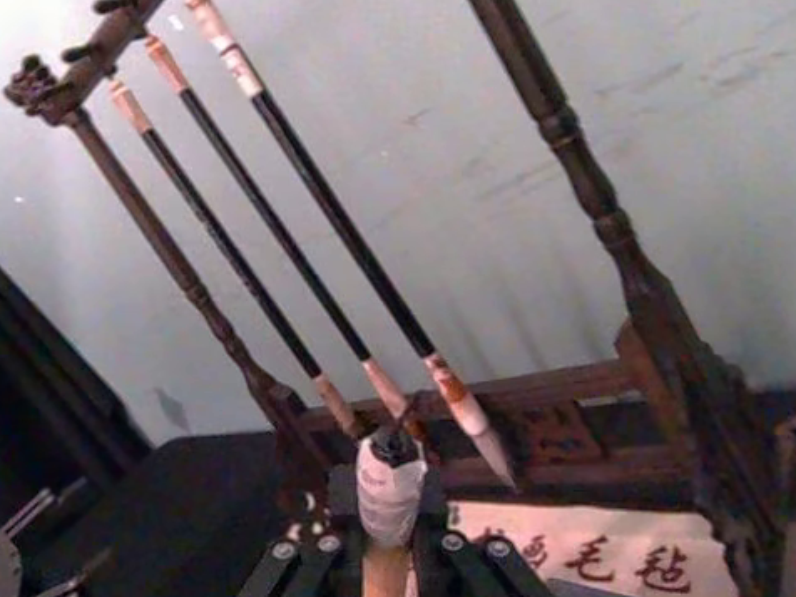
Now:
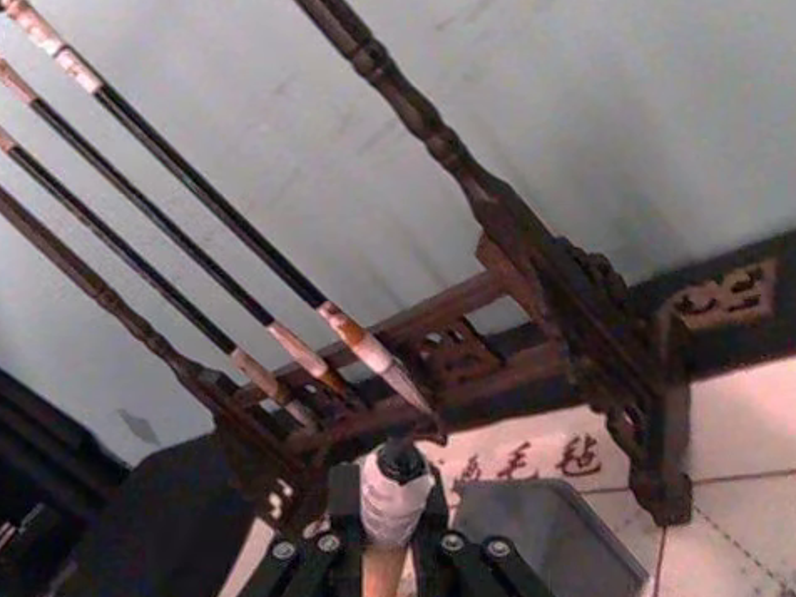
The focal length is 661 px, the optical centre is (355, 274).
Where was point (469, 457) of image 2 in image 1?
[534, 535]
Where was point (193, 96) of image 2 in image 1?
[320, 107]
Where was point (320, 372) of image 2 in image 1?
[402, 416]
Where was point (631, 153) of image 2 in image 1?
[777, 260]
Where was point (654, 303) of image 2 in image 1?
[771, 423]
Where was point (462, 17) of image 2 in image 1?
[630, 87]
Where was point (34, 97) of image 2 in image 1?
[185, 87]
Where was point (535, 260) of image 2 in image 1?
[681, 364]
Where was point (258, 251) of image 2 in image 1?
[377, 287]
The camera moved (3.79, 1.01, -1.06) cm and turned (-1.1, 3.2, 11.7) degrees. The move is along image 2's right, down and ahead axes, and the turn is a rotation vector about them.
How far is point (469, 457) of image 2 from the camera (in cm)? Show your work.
Same point in image 1: (534, 535)
Lens distortion: small
Without the rotation = (534, 535) rotated by (1.1, -3.2, -11.7) degrees = (541, 480)
Shift in x = 541 - 469 = 72 px
Pixels from centre = 541 - 355 = 186 px
Depth = (focal length · move right - pixels from centre · move ahead) / shift = (661 · 3.79 - 186 · (-1.06)) / 72 = (2505.19 - (-197.16)) / 72 = 2702.35 / 72 = 37.5 cm
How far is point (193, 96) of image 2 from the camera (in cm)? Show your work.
Same point in image 1: (320, 107)
Lens distortion: small
Without the rotation = (320, 107) rotated by (1.1, -3.2, -11.7) degrees = (248, 107)
Shift in x = 248 - 193 = 55 px
Pixels from centre = 248 - 355 = -107 px
Depth = (focal length · move right - pixels from centre · move ahead) / shift = (661 · 3.79 - (-107) · (-1.06)) / 55 = (2505.19 - 113.42) / 55 = 2391.77 / 55 = 43.5 cm
